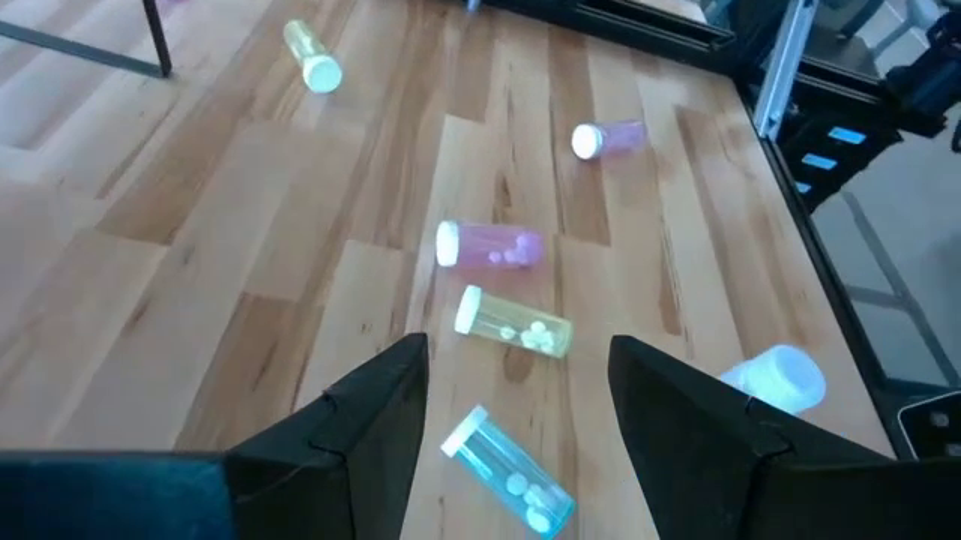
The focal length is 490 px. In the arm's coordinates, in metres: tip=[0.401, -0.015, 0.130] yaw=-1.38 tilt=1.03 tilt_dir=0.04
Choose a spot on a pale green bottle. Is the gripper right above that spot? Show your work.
Pale green bottle: pixel (514, 323)
Going straight down, the gripper lands at: (431, 503)
Offset right in the picture ≈ 0.037 m
Offset up in the picture ≈ 0.092 m
Picture right, in the arm's axes = (cos(yaw), sin(yaw)) = (cos(-1.38), sin(-1.38)) = (0.190, -0.982)
Picture up, in the arm's axes = (-sin(yaw), cos(yaw)) = (0.982, 0.190)
Move = offset right · picture right + offset up · picture up = 0.037 · (0.190, -0.982) + 0.092 · (0.982, 0.190) = (0.097, -0.019) m
Goal = tip + move = (0.401, -0.015) + (0.097, -0.019) = (0.498, -0.034) m
Length of the move = √(0.097² + (-0.019)²) = 0.099 m
Lined up (within 0.02 m)? 0.099 ≥ 0.02, so no
